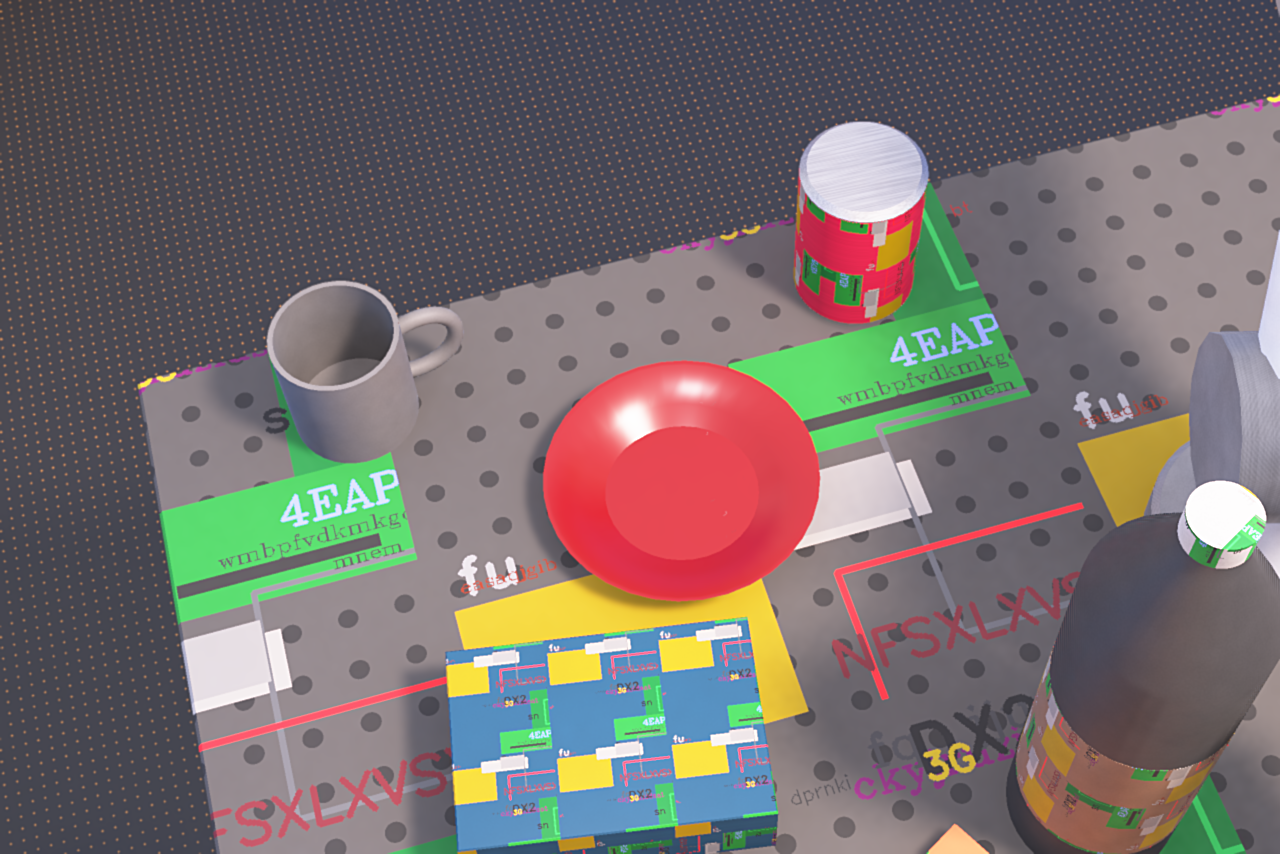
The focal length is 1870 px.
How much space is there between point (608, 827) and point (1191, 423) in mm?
372

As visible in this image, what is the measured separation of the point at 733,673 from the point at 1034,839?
0.575 feet

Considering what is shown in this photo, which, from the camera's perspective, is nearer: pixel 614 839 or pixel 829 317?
pixel 614 839

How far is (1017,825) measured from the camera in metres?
0.971

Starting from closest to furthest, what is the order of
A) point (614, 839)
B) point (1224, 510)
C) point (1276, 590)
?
1. point (1224, 510)
2. point (1276, 590)
3. point (614, 839)

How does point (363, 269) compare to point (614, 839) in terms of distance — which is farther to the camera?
point (363, 269)

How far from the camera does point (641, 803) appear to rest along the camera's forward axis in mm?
939

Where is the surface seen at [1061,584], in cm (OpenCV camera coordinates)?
(23.7, 8.9, 104.9)

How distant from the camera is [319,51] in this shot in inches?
86.93

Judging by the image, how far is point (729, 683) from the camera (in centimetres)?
97.1

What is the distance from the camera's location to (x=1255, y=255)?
3.813 feet

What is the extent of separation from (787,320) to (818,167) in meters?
0.115

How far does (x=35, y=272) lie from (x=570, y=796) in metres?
1.326

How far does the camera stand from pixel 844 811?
985mm

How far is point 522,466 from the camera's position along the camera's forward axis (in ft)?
3.617

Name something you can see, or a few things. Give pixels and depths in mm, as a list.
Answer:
- bottle (1147,677): 763 mm
- plate (681,480): 1089 mm

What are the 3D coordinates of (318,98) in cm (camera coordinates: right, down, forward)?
(-37.4, -38.2, 217.0)

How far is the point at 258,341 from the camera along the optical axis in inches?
78.49
